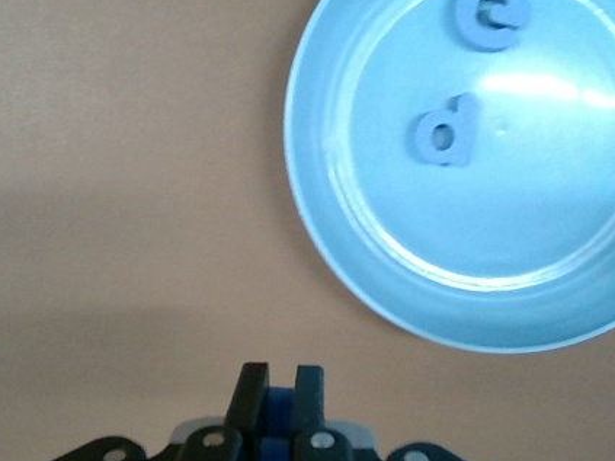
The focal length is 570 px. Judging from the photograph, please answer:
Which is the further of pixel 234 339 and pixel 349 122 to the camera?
pixel 234 339

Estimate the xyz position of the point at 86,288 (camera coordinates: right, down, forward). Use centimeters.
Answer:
(-10.8, 2.8, 27.7)

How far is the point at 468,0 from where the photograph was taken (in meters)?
0.243

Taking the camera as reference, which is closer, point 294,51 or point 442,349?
point 294,51

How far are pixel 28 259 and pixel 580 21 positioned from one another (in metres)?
0.283

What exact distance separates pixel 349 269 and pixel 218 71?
0.109 m

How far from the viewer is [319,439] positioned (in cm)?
11.9

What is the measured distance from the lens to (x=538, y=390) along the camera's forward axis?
28.3 cm

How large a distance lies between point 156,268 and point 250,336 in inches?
2.24

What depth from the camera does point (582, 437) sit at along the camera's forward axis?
28.7 centimetres

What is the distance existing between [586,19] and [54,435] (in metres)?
0.326

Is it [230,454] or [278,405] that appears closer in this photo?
[230,454]

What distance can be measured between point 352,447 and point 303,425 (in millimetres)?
13

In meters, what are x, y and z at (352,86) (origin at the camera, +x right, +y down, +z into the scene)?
(0.020, -0.065, 0.251)

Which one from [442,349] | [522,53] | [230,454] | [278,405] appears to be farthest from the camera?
[442,349]

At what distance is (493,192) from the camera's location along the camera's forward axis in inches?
10.34

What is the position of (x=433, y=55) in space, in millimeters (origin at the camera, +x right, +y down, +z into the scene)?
(58, -80, 252)

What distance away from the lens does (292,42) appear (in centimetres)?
25.7

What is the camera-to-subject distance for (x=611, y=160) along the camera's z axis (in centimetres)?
25.9

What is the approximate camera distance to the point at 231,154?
0.266m

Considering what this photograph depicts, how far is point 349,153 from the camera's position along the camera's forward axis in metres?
0.257

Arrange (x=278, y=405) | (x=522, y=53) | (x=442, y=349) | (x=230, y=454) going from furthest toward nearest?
(x=442, y=349)
(x=522, y=53)
(x=278, y=405)
(x=230, y=454)

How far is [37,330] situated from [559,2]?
29.3 cm
